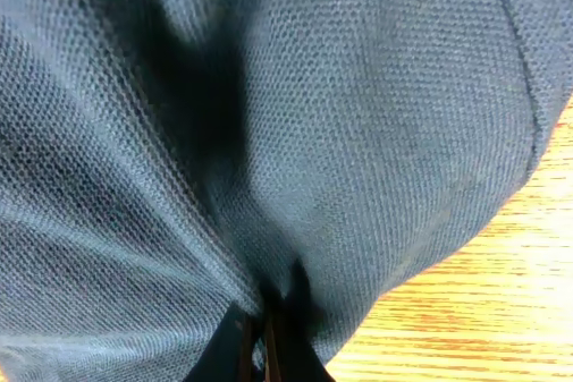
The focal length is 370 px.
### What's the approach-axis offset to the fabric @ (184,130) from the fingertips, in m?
approx. 0.017 m

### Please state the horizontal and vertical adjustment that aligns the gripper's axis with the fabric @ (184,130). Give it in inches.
left by 0.8 in, up by 1.7 in

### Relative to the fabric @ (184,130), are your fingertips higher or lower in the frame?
lower

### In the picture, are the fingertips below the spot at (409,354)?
no

